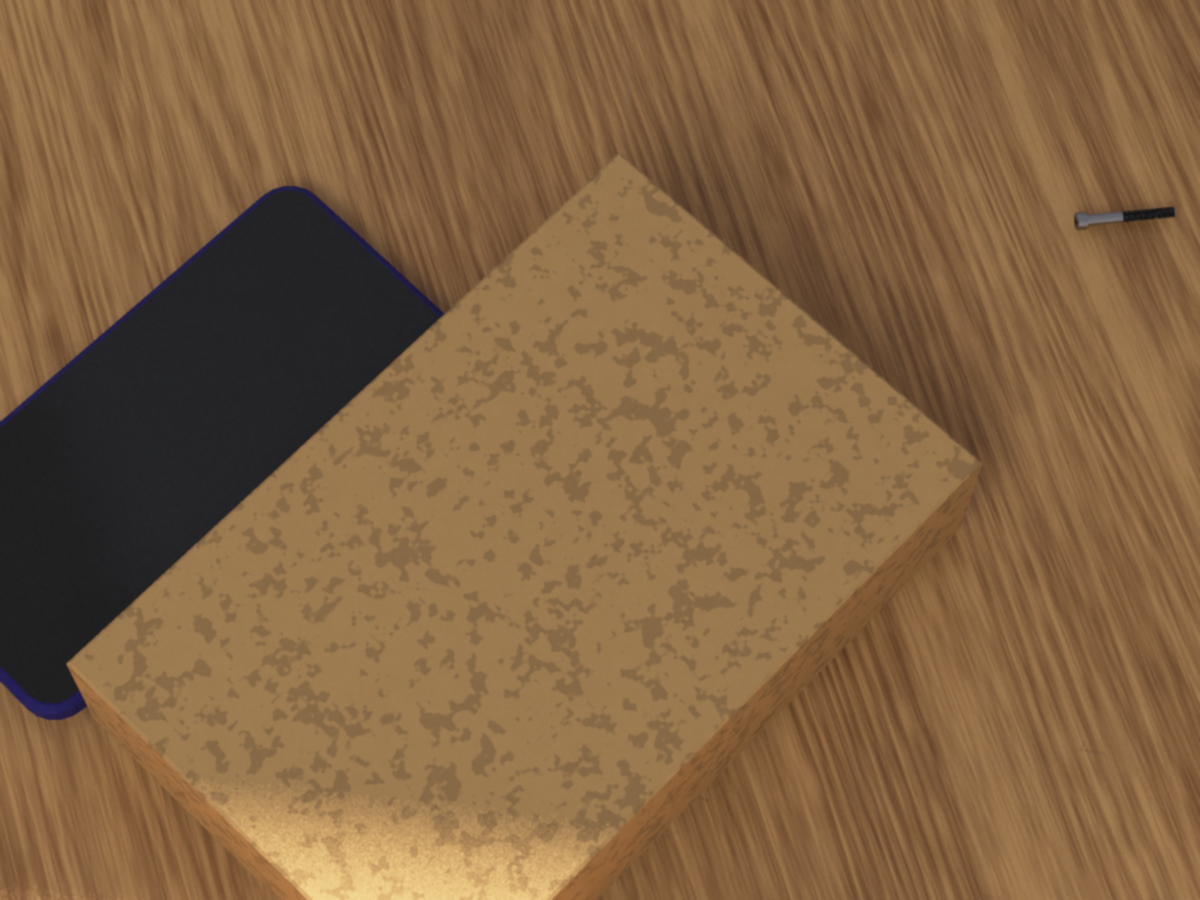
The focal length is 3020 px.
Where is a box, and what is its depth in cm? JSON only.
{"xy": [532, 574], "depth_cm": 68.9}
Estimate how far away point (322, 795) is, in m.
0.669
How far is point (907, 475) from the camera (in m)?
0.699
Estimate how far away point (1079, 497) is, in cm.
74.6
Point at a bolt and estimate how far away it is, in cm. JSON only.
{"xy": [1121, 217], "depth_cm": 77.1}
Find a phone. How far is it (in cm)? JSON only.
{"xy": [182, 422], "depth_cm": 74.3}
